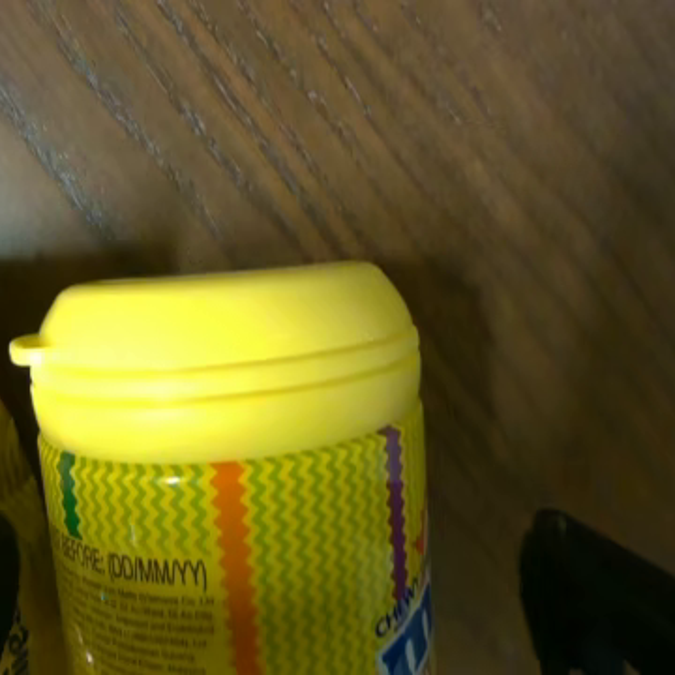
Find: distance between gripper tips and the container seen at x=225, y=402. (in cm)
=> approx. 3.9 centimeters
